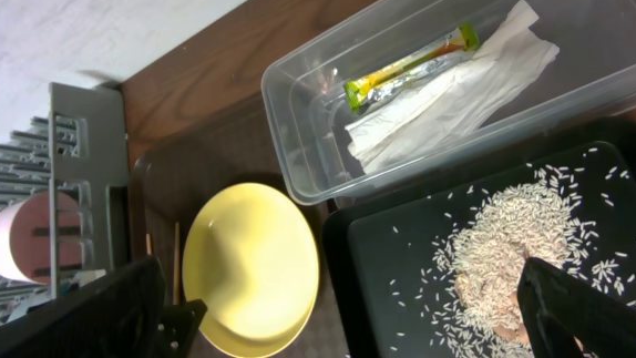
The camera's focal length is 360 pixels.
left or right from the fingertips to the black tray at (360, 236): Right.
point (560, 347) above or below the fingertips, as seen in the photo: Below.
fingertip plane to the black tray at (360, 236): 22.8 cm.
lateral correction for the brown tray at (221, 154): Left: 15.1 cm.
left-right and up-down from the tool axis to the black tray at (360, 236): Right: 2.2 cm, then down: 15.5 cm.
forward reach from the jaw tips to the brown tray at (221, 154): 34.7 cm.
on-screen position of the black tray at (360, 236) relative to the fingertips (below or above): Above.
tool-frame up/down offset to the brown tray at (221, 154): Down: 11.7 cm.
